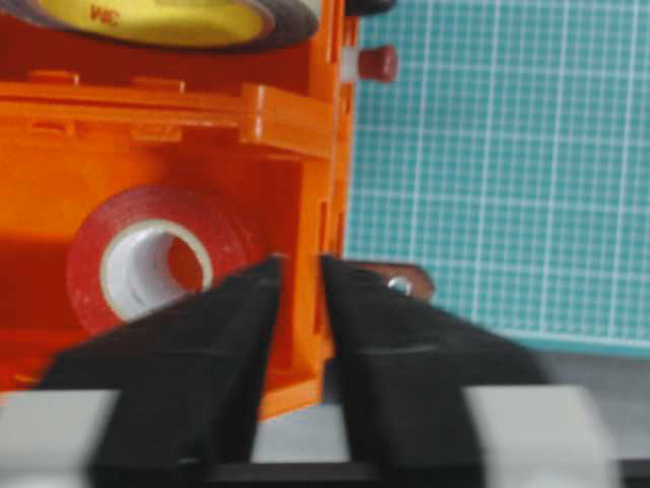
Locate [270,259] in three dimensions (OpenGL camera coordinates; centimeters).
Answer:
(-1.0, -0.5, -15.3)

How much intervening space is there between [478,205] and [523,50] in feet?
0.40

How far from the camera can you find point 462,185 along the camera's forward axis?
0.49m

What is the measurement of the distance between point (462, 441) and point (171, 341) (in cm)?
4.8

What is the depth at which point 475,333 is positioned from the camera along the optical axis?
0.331 ft

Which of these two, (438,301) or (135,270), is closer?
(135,270)

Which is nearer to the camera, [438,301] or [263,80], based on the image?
[263,80]

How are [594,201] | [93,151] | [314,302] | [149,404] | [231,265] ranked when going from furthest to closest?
[594,201] → [93,151] → [314,302] → [231,265] → [149,404]

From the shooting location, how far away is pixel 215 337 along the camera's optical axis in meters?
0.10

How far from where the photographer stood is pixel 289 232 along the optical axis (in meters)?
0.27

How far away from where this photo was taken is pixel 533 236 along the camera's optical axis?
1.594 feet

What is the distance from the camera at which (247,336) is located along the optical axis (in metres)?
0.11

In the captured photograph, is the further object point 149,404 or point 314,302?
point 314,302

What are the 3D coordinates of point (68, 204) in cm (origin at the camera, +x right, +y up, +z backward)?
(-11.0, 1.6, -29.0)

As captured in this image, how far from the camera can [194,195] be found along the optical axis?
0.21m

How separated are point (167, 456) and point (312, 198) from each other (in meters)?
0.19

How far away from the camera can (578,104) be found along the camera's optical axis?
1.580 feet

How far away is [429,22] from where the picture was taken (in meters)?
0.49

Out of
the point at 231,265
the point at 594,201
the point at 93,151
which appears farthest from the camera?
the point at 594,201

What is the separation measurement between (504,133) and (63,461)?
46.6cm

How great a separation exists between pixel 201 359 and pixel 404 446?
0.04 metres

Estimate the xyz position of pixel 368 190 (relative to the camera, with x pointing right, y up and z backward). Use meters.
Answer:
(0.043, 0.038, -0.498)

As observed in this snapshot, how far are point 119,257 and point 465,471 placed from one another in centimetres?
17.6
